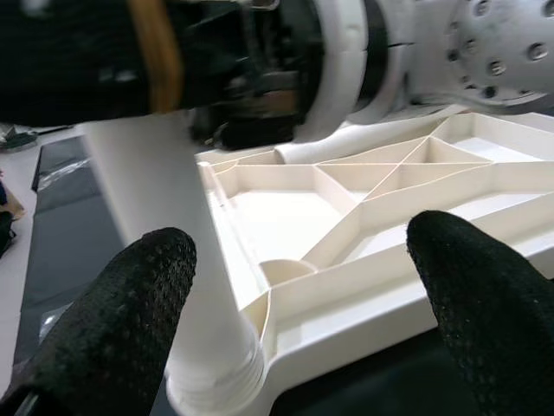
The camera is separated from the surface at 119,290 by 66 millimeters.
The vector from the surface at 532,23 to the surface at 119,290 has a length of 123 millimeters.
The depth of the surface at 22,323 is 288 millimeters.
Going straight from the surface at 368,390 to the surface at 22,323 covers 278 millimeters.
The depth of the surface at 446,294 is 79 millimeters.
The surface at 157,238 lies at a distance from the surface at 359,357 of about 172 millimeters.
